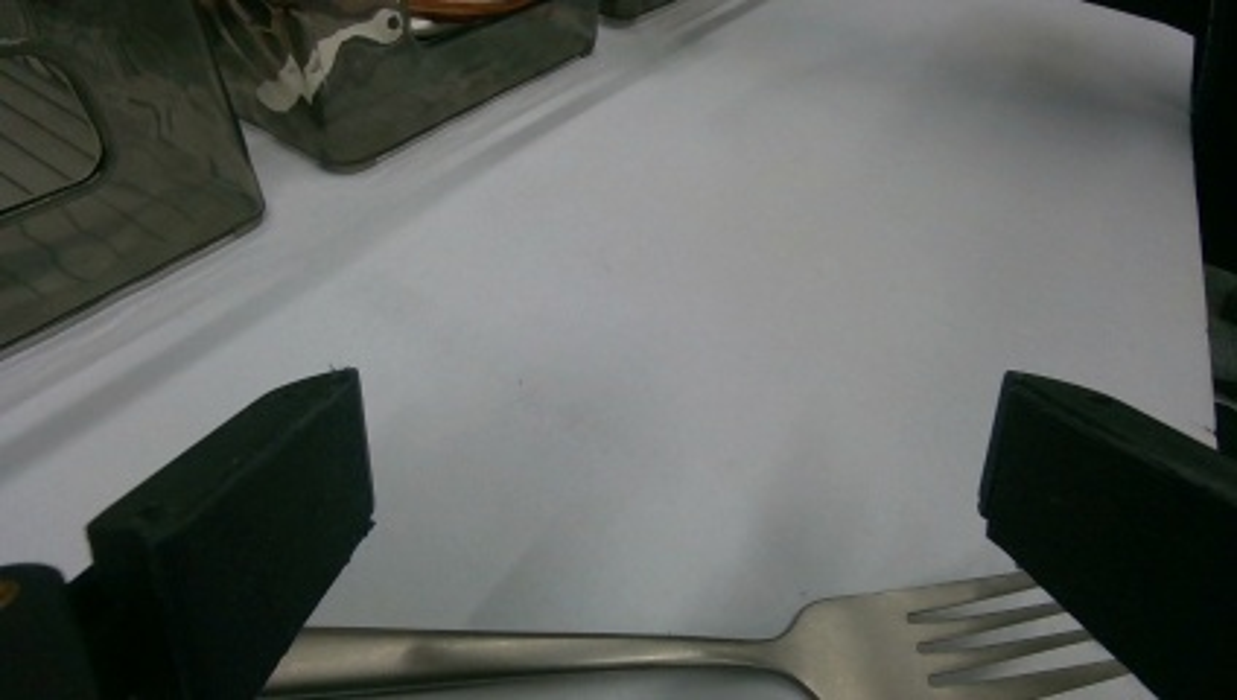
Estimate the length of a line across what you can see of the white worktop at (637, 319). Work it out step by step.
Actual size: about 33.7 cm
Opposite edges: (83, 319), (1203, 319)
Size in the image = 1203 - 83 = 1120 px
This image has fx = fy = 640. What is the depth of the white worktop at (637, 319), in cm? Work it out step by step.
Distance from the camera = focal length * actual size / size in the image = 640 * 33.7 / 1120 = 19.3 cm
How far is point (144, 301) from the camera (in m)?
0.16
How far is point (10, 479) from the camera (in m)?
0.13
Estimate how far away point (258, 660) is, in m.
0.06
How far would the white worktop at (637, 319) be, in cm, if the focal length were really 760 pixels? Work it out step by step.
Distance from the camera = focal length * actual size / size in the image = 760 * 33.7 / 1120 = 22.9 cm
